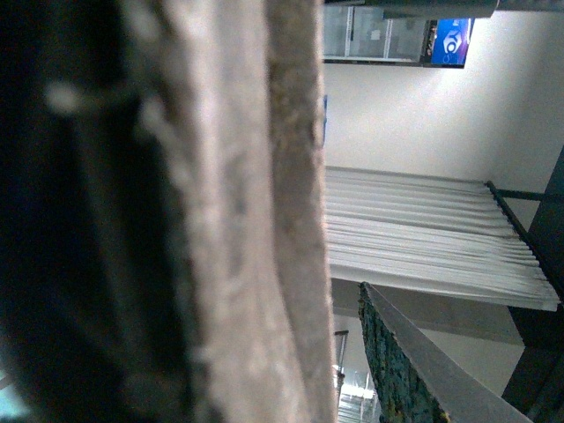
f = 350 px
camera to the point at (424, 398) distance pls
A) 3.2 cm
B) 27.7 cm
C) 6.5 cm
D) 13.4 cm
C
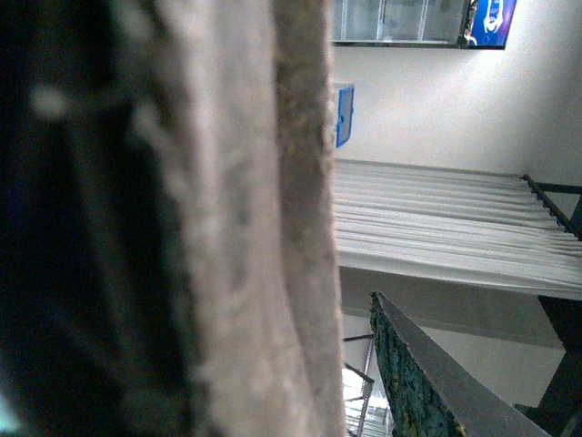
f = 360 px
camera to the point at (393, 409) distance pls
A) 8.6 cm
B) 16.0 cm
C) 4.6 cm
A
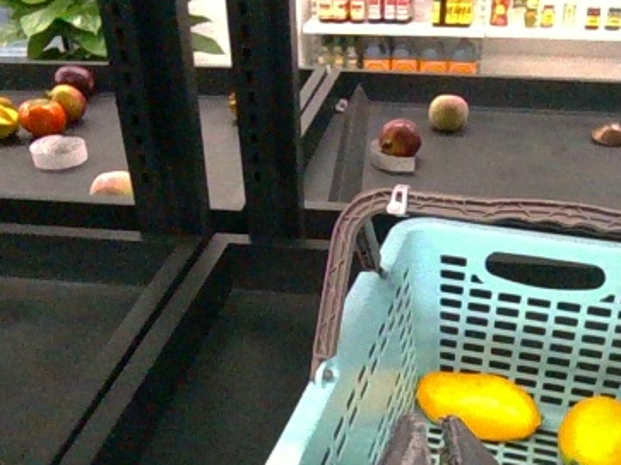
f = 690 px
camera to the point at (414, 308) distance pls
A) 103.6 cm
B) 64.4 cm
B
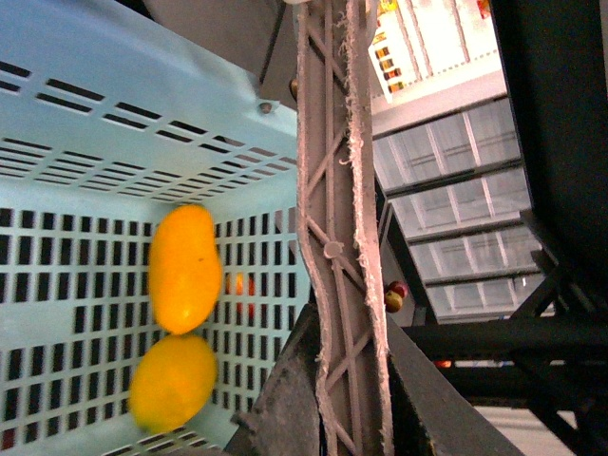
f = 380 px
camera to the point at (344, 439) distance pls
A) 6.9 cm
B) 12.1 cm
A
